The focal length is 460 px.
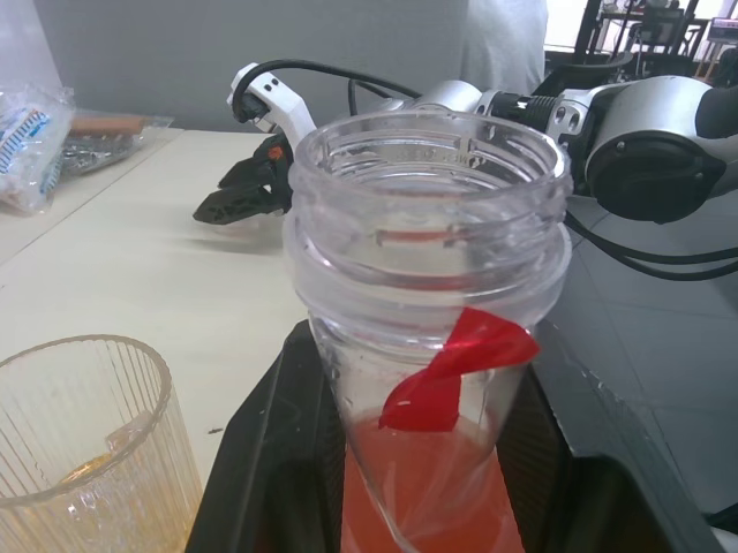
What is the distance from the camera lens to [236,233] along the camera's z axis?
0.41 m

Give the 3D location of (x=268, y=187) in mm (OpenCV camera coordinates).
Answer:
(-79, -72, 364)

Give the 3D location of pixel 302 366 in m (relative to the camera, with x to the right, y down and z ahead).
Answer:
(-0.010, 0.013, 0.068)

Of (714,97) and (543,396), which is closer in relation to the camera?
(543,396)

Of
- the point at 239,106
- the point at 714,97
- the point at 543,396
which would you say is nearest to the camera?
the point at 543,396

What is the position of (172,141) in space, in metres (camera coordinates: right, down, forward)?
(-0.264, -0.185, 0.615)

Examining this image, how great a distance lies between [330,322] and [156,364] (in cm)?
11.7

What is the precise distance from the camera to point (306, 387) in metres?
0.06

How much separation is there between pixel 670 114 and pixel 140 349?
299mm

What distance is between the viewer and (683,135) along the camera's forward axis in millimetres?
251

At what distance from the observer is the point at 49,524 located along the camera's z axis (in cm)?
12.3

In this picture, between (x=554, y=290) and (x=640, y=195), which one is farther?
(x=640, y=195)

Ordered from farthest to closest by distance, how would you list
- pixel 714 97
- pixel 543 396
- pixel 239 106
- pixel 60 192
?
pixel 60 192 > pixel 239 106 > pixel 714 97 > pixel 543 396

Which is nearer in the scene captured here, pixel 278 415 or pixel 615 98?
pixel 278 415

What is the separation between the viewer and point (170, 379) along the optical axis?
0.15 metres

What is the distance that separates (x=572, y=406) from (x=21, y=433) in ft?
0.59

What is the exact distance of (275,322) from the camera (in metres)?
0.31

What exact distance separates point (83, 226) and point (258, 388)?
43.2 cm

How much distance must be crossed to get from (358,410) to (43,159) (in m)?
0.50

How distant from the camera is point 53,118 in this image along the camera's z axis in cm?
43.7

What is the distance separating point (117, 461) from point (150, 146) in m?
0.56

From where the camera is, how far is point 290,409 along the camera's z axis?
2.45 inches

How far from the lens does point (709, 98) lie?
258 mm
